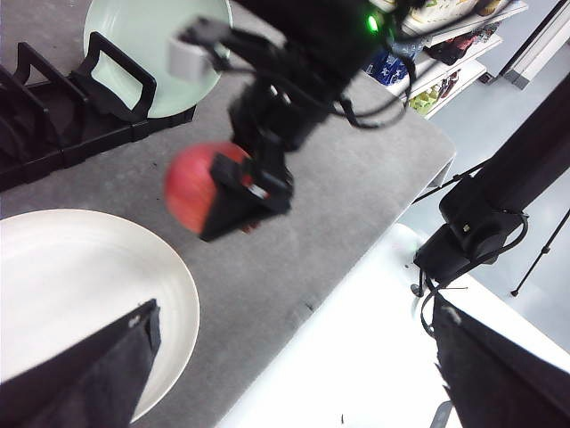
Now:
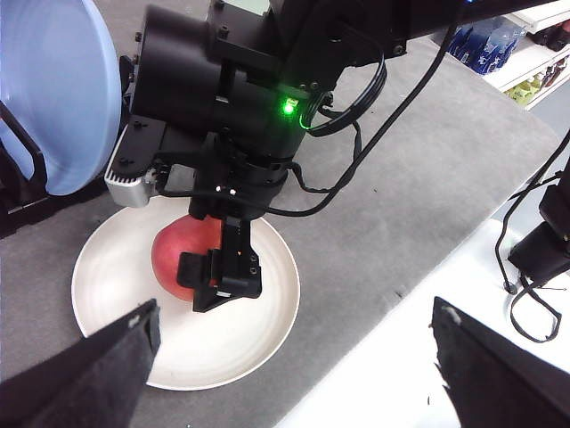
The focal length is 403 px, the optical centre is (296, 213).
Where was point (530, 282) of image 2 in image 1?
[436, 283]
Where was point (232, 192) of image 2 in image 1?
moved
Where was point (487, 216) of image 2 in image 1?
[393, 220]
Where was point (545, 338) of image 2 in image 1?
hidden
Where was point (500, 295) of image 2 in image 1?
[409, 298]
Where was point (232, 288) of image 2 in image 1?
moved
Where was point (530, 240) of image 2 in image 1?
[433, 242]
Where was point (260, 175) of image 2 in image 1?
moved
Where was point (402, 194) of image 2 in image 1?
[311, 202]
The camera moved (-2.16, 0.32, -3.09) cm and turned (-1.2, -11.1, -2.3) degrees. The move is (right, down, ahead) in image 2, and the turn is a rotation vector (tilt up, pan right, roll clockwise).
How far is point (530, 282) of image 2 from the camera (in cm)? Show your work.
In image 1: (436, 283)
Lens distortion: small
Without the rotation = (436, 283) rotated by (1.2, 11.1, 2.3) degrees = (527, 288)
Disparity in y = 288 - 282 = 6 px, too small to triangulate
Depth by eye ≈ 53.4 cm
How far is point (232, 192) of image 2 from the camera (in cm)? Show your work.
In image 1: it moved, so can't triangulate
Depth by eye ≈ 27.8 cm
